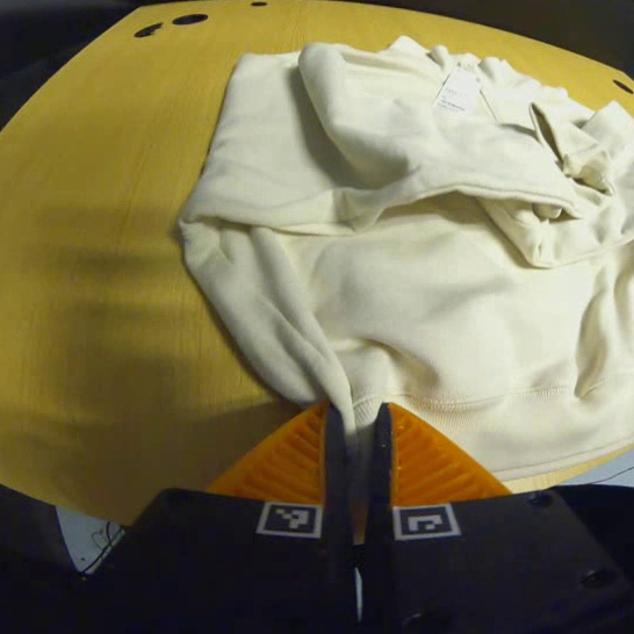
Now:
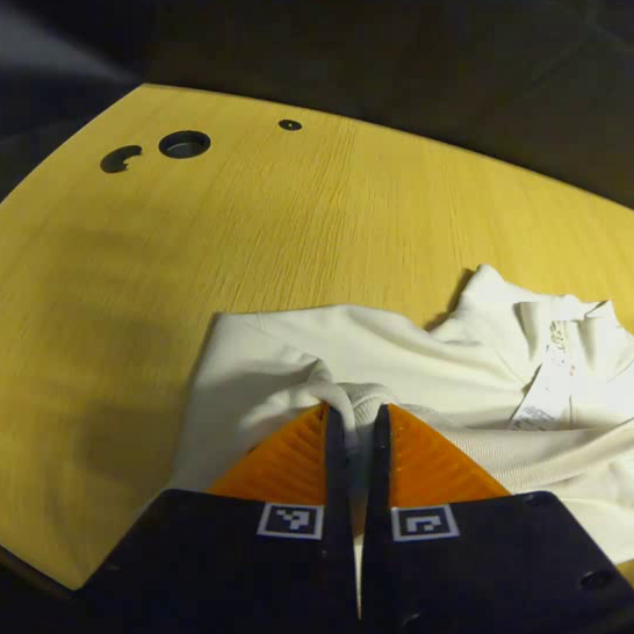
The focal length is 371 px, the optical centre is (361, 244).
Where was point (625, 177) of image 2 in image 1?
[512, 12]
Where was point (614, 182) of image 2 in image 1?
[506, 18]
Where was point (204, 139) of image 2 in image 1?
[199, 17]
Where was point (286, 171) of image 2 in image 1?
[265, 24]
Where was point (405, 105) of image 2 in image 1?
out of view
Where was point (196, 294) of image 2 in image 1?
[228, 68]
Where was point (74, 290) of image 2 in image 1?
[146, 82]
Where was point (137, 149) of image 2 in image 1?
[161, 31]
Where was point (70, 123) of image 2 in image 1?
[91, 42]
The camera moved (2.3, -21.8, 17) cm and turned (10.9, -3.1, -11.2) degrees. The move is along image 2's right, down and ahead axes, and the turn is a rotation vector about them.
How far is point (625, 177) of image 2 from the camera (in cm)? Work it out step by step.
In image 1: (512, 12)
Lens distortion: too large to triangulate
Depth by eye ≈ 43.0 cm
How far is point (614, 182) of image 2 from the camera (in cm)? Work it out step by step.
In image 1: (506, 18)
Lens distortion: too large to triangulate
Depth by eye ≈ 44.8 cm
